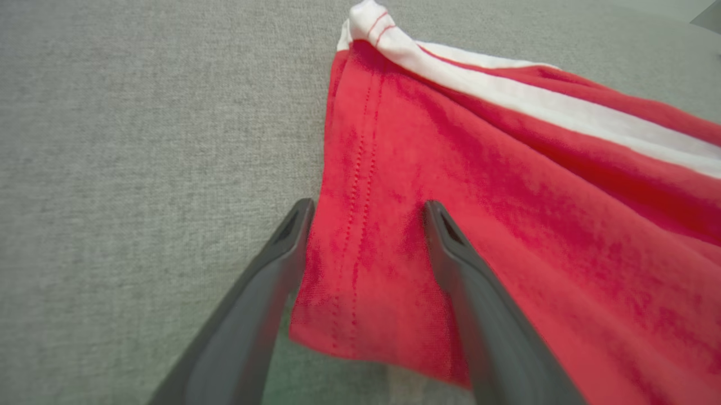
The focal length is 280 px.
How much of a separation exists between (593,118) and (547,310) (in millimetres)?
92

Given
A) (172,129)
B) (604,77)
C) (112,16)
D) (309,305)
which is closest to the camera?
(309,305)

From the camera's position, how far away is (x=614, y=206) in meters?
0.104

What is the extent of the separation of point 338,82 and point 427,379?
12.4cm

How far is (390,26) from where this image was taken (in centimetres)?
11.8

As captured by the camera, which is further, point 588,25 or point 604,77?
point 588,25

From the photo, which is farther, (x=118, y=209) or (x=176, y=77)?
(x=176, y=77)

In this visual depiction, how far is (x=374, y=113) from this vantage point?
4.56 inches

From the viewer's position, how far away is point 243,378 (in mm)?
55

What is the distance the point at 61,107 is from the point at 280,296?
0.121 meters

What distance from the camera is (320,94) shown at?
0.129 meters

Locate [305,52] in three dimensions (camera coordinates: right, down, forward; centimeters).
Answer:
(-2.8, -7.2, 14.0)

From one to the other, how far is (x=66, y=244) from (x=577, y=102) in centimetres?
21.1

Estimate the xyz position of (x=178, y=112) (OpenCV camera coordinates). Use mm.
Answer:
(-75, -33, 111)

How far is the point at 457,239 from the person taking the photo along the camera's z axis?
0.085 metres

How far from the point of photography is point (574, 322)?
0.298 ft

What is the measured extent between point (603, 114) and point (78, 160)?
8.68 inches

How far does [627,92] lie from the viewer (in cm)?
18.5

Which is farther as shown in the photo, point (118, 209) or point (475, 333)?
point (118, 209)

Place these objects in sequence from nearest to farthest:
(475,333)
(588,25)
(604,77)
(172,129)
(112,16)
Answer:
(475,333) → (172,129) → (112,16) → (604,77) → (588,25)

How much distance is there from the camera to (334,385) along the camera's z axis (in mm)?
83

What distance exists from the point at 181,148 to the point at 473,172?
117 millimetres

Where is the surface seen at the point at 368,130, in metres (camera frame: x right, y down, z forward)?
(0.003, -0.025, 0.112)
